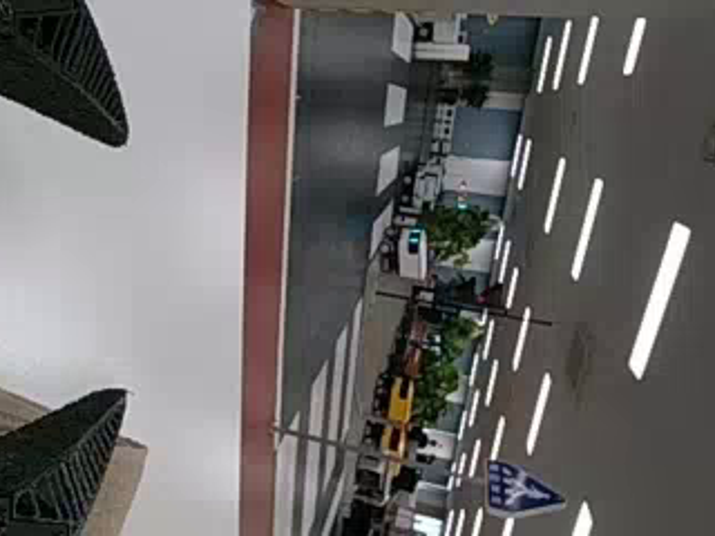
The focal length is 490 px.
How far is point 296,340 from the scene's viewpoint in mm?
4054

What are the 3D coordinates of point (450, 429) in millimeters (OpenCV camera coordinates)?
(2866, 5076, 15396)

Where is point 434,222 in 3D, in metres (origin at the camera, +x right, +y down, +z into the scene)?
(1.466, -0.884, 9.504)

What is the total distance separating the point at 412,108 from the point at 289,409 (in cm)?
676.1

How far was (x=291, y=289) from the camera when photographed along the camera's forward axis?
12.227 ft

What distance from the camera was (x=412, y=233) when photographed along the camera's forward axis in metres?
7.76

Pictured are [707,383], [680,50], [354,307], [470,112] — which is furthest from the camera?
[470,112]

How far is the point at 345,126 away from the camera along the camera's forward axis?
4.55 m

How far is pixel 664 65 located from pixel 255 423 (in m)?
4.76

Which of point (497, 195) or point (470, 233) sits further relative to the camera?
point (497, 195)

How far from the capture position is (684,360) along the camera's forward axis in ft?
11.18

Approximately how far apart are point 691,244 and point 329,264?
2.88 meters

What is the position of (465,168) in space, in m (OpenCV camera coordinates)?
(3.314, -3.074, 15.249)

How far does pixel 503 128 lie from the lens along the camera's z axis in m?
14.65

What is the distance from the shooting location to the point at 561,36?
32.465 feet

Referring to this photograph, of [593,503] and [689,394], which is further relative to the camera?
[593,503]

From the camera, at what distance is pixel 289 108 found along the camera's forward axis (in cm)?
301.3

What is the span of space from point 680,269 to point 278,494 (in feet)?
11.93

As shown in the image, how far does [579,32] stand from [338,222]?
636.2 cm

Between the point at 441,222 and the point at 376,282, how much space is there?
2425 mm

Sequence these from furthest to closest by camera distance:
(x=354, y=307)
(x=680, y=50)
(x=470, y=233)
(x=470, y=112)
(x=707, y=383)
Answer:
1. (x=470, y=112)
2. (x=470, y=233)
3. (x=354, y=307)
4. (x=680, y=50)
5. (x=707, y=383)

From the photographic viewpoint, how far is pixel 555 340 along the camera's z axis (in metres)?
6.95

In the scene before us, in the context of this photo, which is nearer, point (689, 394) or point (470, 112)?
point (689, 394)
